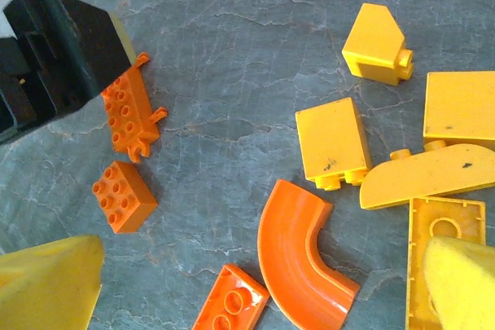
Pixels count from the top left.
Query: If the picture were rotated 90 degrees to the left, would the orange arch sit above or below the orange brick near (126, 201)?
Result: Above
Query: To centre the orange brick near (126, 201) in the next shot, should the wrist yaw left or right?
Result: Left
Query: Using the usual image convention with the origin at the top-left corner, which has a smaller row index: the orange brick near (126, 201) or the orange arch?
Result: The orange brick
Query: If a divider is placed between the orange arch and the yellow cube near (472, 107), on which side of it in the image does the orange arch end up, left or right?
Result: Left
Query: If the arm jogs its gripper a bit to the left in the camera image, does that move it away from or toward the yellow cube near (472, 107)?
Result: Away from
